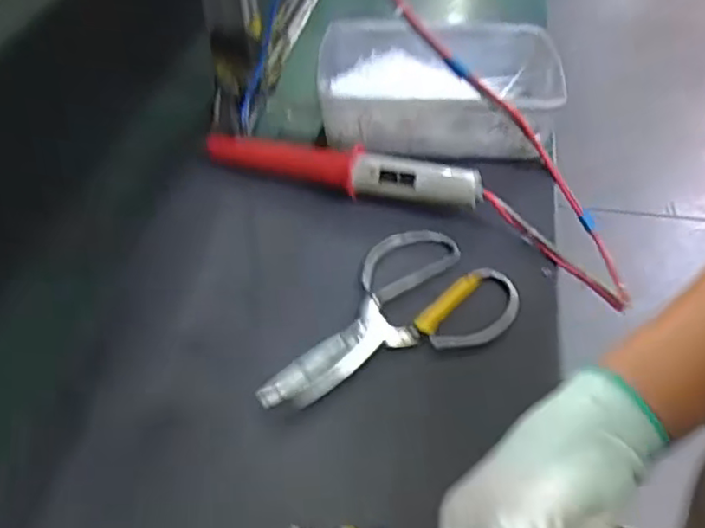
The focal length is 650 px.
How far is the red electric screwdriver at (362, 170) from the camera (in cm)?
57.5
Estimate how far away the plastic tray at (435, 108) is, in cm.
63.2
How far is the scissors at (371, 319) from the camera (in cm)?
48.1
